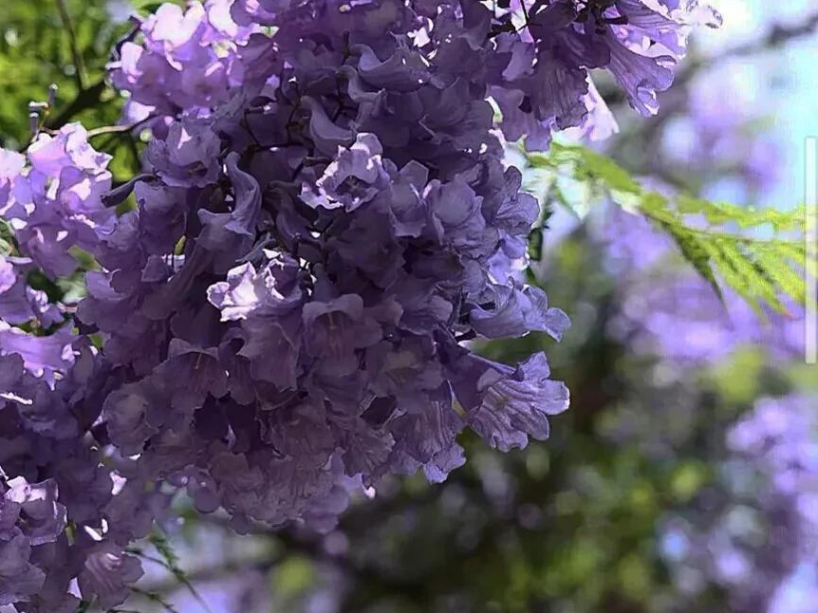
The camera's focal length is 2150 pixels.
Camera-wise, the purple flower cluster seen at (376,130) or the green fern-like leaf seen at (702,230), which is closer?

the purple flower cluster

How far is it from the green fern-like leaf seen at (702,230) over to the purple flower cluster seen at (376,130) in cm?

26.9 cm

